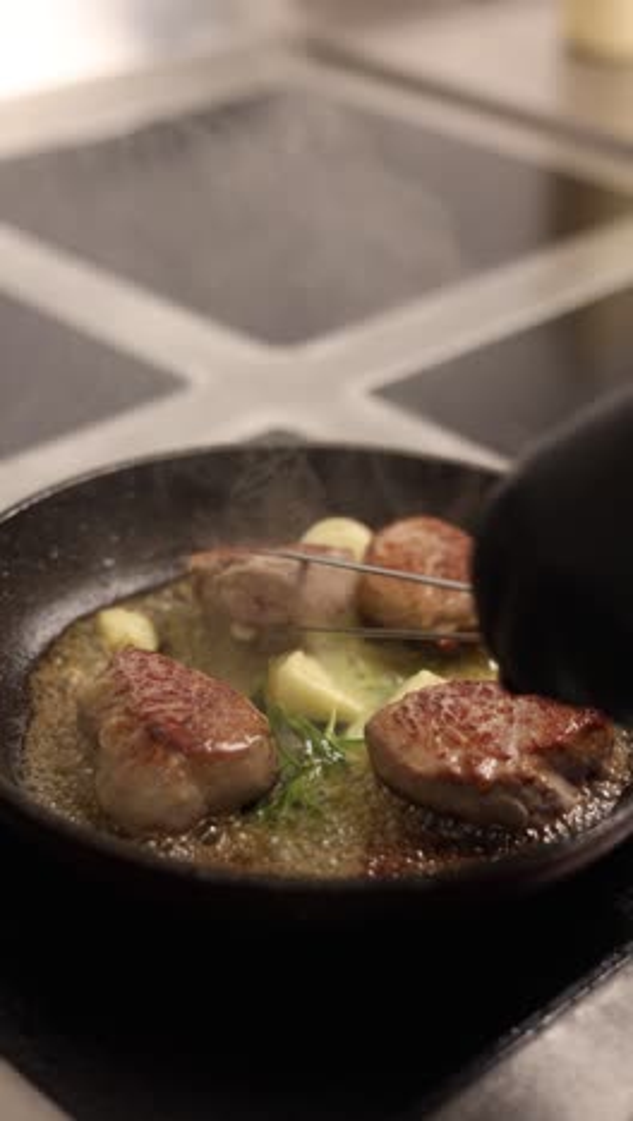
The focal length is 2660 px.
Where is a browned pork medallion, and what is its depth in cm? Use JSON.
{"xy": [487, 753], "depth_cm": 88.5}
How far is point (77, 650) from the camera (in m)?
1.005
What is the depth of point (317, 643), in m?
1.003
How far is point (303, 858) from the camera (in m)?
0.883
